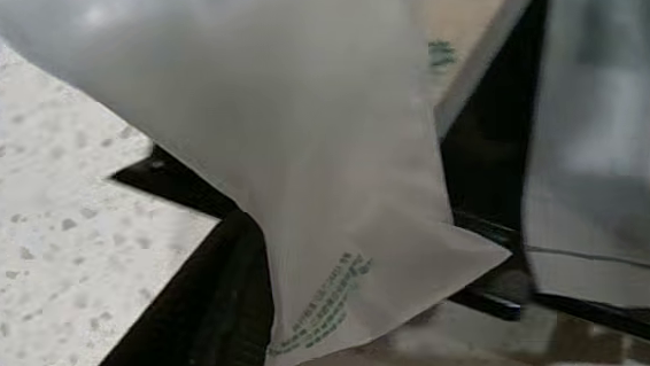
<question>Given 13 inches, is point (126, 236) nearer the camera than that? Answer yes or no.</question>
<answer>Yes</answer>
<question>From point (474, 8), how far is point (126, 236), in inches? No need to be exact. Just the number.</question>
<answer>4</answer>
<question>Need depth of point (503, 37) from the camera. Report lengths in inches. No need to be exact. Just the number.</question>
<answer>6</answer>
